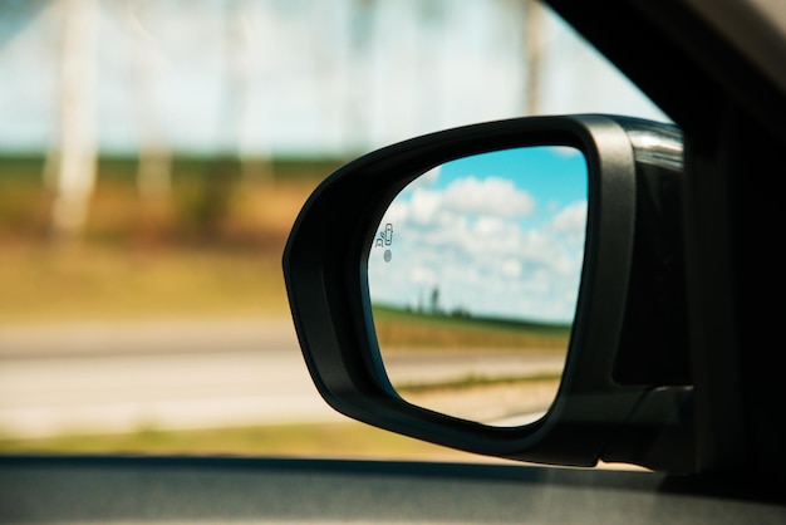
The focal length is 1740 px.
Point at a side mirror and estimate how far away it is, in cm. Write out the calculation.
Pixel: (506, 289)
Endpoints: (284, 255), (683, 315)
Span in pixels = √((683 - 284)² + (315 - 255)²) = 403 px
Physical span ≈ 22.0 cm
Depth = focal length · physical span / span in pixels = 1740 · 22.0 / 403 = 95.0 cm
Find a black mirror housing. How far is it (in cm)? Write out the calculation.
Pixel: (604, 300)
Endpoints: (284, 259), (683, 323)
Span in pixels = √((683 - 284)² + (323 - 259)²) = 404 px
Physical span ≈ 19.7 cm
Depth = focal length · physical span / span in pixels = 1740 · 19.7 / 404 = 84.8 cm
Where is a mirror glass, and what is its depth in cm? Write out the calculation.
Pixel: (481, 283)
Endpoints: (448, 413), (516, 150)
Span in pixels = √((516 - 448)² + (413 - 150)²) = 272 px
Physical span ≈ 15.7 cm
Depth = focal length · physical span / span in pixels = 1740 · 15.7 / 272 = 100.4 cm
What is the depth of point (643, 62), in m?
0.86
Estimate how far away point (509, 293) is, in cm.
98.3
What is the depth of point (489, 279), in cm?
99.7
